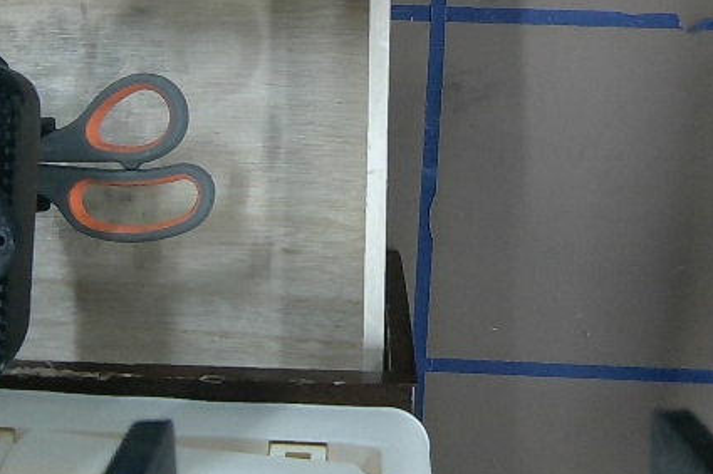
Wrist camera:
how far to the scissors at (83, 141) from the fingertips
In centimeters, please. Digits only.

26.2

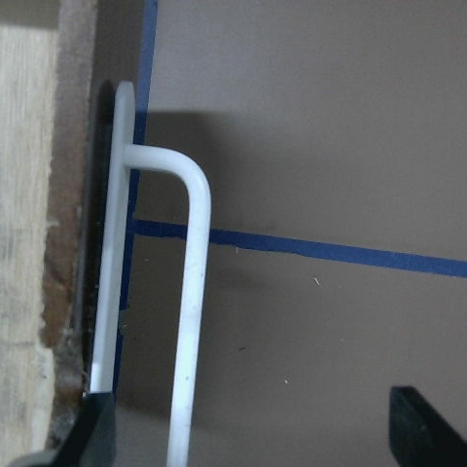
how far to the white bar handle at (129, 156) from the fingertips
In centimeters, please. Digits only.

9.3

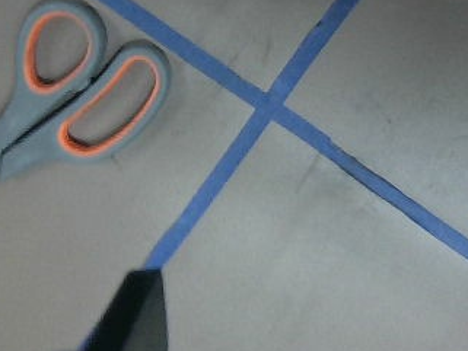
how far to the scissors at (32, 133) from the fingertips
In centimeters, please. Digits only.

23.7

